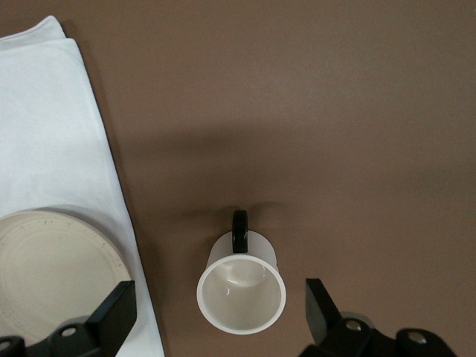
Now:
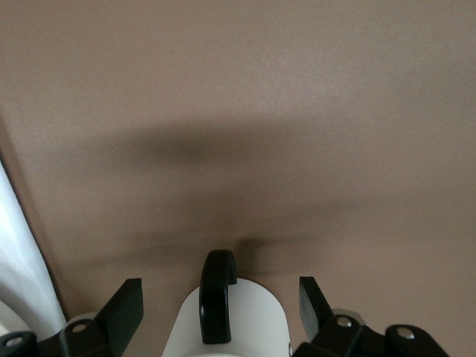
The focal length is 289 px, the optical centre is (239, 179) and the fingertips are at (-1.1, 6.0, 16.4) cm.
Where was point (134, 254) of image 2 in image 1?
[182, 212]
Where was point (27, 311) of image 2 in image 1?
[118, 245]
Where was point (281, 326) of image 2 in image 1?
[272, 256]
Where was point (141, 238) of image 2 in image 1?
[187, 202]
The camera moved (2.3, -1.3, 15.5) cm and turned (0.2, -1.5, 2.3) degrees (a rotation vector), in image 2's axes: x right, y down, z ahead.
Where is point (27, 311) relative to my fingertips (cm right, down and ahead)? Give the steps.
Same point in image 1: (118, 245)
Lens distortion: small
Without the rotation = (118, 245) rotated by (-0.2, 1.5, -2.3) degrees = (129, 250)
Shift in x = 129 - 27 = 102 px
Pixels from centre = 129 - 239 = -110 px
Depth = (focal length * move right - pixels from centre * move ahead) / shift = (289 * 2.3 - (-110) * 15.5) / 102 = (664.7 - (-1705)) / 102 = 2369.7 / 102 = 23.2 cm
Right of the camera: about -17.3 cm
Down from the camera: about 10.7 cm
From the fingertips = (right, down, depth) - fingertips = (-17.3, 10.7, 23.2) - (-1.1, 6.0, 16.4) = (-16.2, 4.7, 6.8) cm
Between the fingers? no
